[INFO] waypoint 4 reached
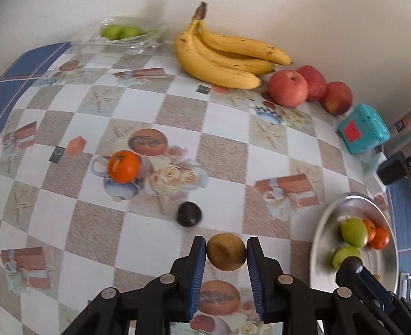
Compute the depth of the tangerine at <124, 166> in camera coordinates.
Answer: 19.3 cm.
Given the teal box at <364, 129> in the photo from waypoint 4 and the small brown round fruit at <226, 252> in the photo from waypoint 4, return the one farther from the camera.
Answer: The teal box.
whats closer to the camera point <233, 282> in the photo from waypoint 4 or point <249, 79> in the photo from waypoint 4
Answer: Point <233, 282> in the photo from waypoint 4.
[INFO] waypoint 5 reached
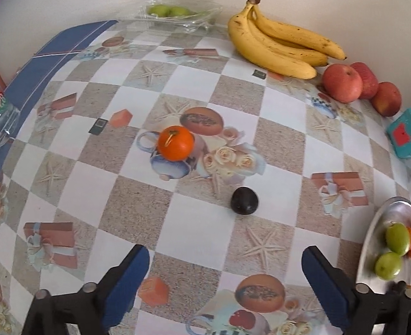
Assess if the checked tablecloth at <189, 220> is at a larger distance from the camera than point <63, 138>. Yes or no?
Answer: No.
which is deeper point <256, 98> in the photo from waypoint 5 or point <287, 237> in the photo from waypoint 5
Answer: Point <256, 98> in the photo from waypoint 5.
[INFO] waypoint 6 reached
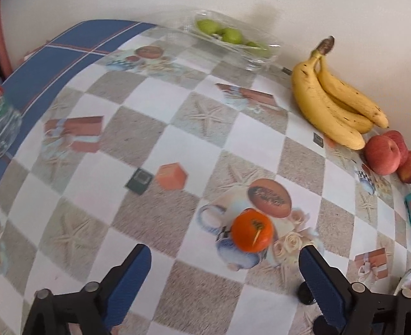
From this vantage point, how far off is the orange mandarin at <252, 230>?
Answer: 14.7 cm.
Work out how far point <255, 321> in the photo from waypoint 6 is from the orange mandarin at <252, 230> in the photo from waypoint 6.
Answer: 9.1 cm.
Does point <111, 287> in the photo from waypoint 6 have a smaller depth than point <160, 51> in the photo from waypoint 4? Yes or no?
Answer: Yes.
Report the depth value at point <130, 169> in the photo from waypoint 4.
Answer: 19.7 cm.
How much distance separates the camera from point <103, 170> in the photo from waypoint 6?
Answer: 17.8 cm.
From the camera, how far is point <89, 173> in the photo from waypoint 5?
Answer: 19.8 cm.
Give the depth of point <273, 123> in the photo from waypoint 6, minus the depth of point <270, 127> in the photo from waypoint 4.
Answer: -4.8 cm.
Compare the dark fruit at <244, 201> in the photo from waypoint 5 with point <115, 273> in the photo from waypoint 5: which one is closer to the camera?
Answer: Point <115, 273> in the photo from waypoint 5.
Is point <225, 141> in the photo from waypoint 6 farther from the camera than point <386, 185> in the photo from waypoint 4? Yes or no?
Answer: No.
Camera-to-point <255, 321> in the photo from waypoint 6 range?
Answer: 13.5 cm.
